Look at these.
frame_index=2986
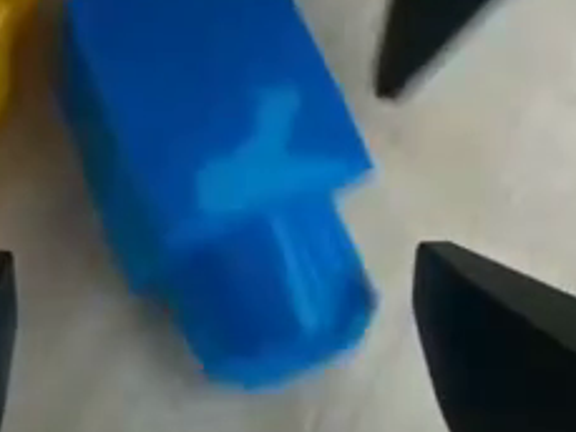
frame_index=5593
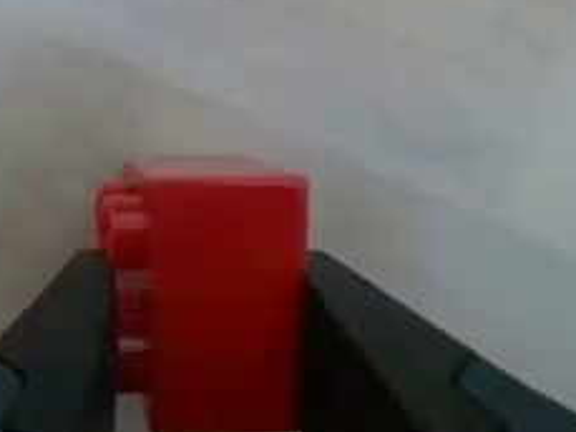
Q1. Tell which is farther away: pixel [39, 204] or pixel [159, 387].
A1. Pixel [39, 204] is the farther one.

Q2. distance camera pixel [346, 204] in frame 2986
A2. It's roughly 0.144 metres from the lens.

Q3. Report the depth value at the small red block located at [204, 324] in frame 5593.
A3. It's 0.098 metres away.

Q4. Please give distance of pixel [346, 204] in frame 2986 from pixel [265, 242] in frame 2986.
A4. My estimate is 0.042 metres.

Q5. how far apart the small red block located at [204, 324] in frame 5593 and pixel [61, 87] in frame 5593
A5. Estimated: 0.046 metres.

